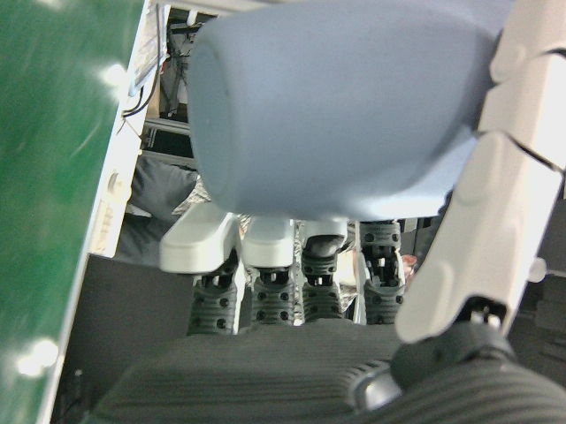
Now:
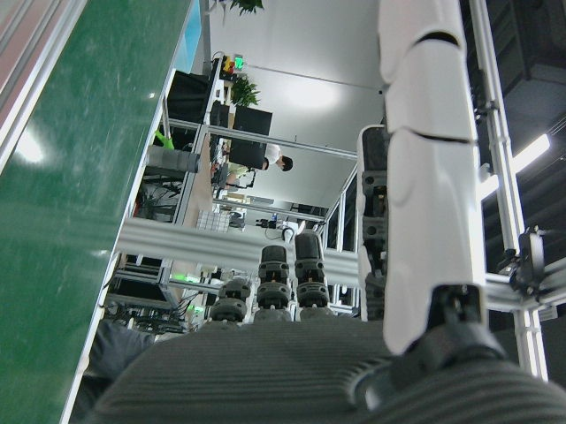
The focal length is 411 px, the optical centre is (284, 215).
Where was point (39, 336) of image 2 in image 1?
out of view
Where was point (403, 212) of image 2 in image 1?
moved
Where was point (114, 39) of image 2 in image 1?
out of view
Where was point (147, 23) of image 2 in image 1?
out of view
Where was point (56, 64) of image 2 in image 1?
out of view
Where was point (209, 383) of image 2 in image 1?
on the gripper
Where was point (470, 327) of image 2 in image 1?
on the gripper
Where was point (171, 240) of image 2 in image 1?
out of view
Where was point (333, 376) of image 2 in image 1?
on the gripper
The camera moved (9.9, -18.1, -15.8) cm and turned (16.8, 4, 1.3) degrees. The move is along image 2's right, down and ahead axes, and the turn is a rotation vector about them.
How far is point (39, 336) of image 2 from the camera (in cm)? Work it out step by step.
Match in image 1: out of view, so can't triangulate
Depth: about 36.2 cm
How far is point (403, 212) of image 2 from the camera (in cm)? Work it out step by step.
Match in image 1: it moved, so can't triangulate
Depth: about 11.6 cm
